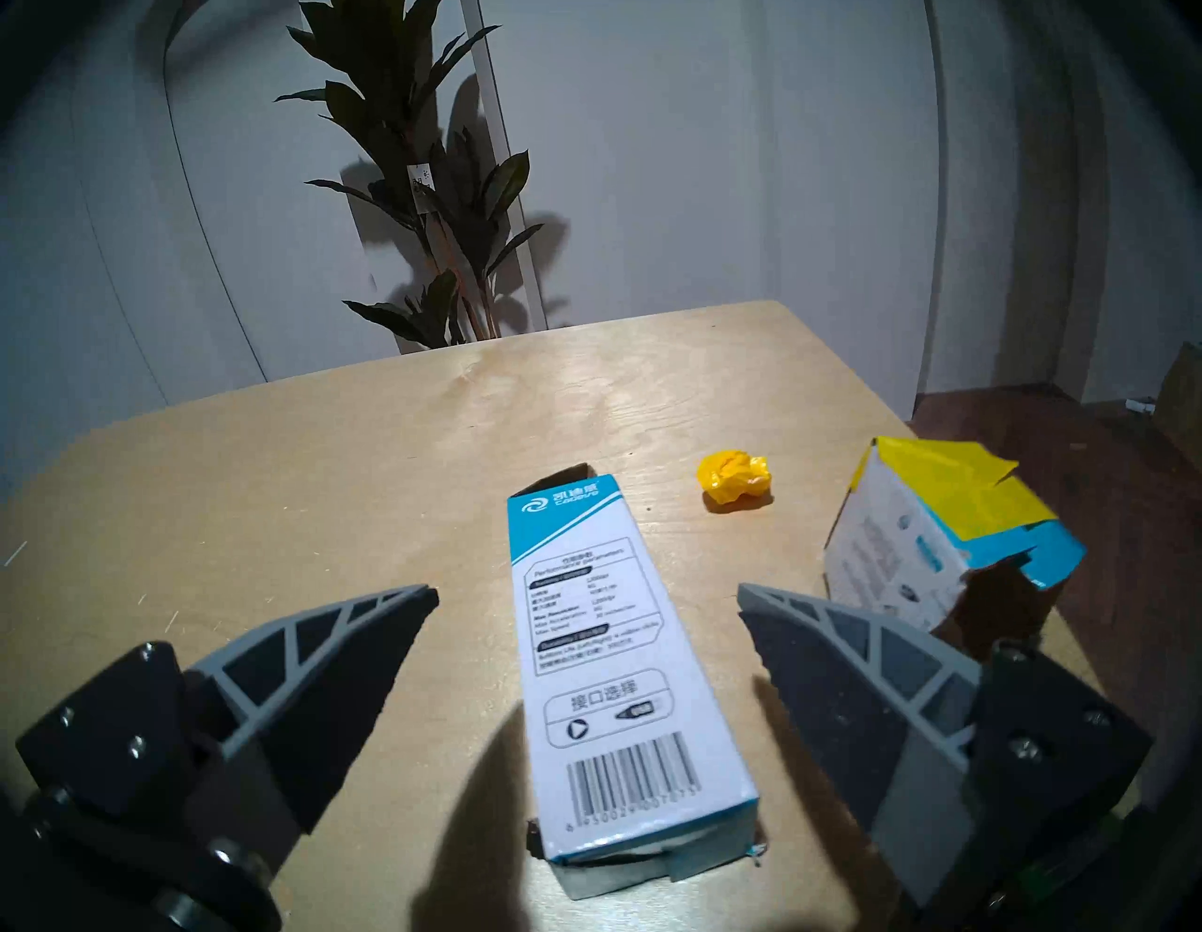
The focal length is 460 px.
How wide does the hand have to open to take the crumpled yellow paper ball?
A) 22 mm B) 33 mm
B)
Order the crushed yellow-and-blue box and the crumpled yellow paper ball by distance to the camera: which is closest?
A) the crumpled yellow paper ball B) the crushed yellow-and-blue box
B)
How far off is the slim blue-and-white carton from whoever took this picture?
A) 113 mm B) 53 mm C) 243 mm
A)
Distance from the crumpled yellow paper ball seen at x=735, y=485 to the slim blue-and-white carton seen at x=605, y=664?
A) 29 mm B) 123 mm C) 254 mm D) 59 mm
B)
